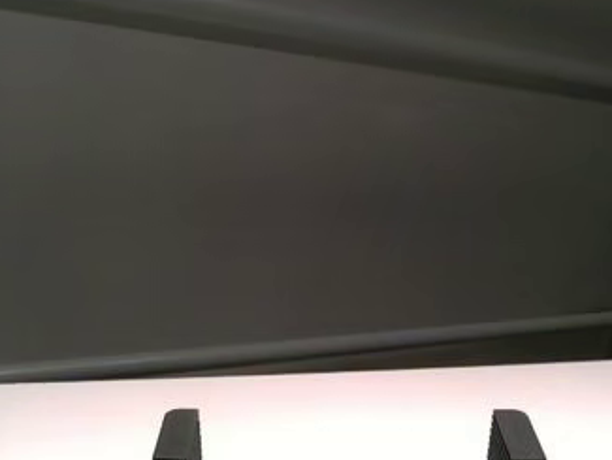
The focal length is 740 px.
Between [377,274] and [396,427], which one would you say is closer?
[396,427]

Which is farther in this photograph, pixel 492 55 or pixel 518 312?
pixel 518 312

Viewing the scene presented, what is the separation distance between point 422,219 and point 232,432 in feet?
2.522

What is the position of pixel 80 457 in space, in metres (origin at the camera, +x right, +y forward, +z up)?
(-0.110, 0.357, -0.110)

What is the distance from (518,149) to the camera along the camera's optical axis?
1195 mm

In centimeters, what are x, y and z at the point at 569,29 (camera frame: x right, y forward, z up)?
(42.4, 118.2, 32.2)

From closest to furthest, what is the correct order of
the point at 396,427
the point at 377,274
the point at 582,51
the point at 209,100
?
the point at 396,427 → the point at 209,100 → the point at 377,274 → the point at 582,51

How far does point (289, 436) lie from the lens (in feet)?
1.345

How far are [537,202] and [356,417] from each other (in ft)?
2.952

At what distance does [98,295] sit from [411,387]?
510 millimetres

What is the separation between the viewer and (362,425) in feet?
1.429

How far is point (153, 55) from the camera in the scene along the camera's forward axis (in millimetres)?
844

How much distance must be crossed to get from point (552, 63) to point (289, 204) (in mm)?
377

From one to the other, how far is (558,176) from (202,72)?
68.0 cm

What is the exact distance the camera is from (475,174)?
1.159 metres

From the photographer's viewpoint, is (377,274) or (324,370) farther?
(377,274)

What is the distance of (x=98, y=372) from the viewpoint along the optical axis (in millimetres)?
716

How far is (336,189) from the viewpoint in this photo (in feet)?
3.375

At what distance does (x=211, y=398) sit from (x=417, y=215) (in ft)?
2.390

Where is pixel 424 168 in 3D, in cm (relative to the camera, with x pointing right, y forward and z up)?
(17.7, 110.0, 9.1)

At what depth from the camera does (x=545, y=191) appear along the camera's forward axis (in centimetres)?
125.4

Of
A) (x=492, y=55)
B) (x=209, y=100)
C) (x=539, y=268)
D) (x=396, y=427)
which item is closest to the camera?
(x=396, y=427)

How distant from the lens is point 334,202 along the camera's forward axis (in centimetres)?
103.3
